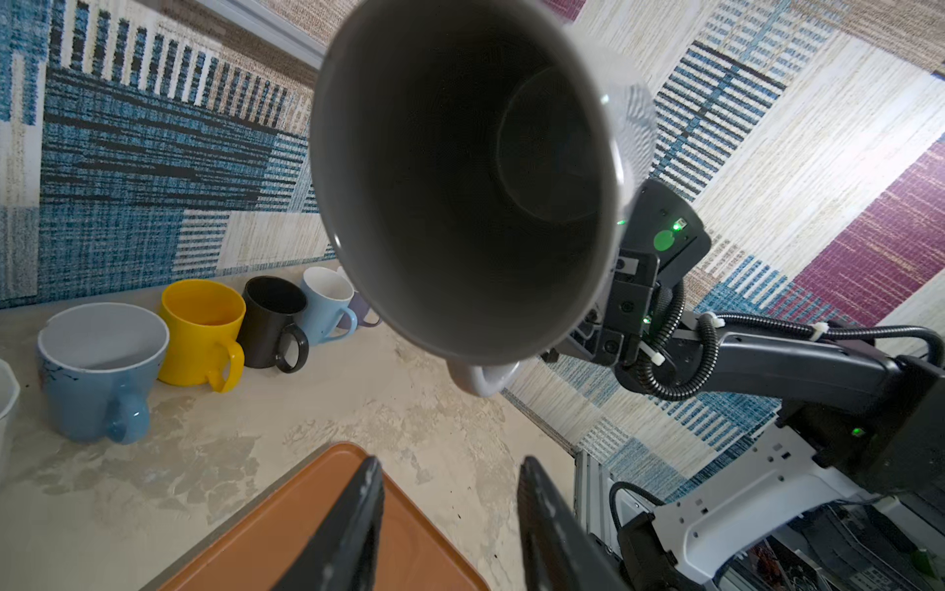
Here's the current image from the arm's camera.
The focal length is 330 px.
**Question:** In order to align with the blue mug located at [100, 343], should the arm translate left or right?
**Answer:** left

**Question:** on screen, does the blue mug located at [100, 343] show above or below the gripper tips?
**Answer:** above

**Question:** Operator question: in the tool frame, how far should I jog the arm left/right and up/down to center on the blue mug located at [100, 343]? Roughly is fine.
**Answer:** left: 34 cm, down: 10 cm

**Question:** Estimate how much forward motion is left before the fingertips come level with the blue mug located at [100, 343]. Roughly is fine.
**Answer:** ~20 cm

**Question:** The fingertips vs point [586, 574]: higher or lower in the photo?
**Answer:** higher

